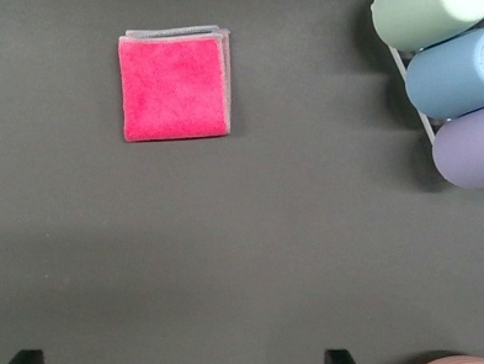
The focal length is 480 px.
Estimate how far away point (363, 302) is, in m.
0.59
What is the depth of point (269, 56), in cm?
53.8
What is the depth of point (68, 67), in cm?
54.7
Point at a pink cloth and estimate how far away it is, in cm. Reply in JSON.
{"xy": [174, 75], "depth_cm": 52.6}
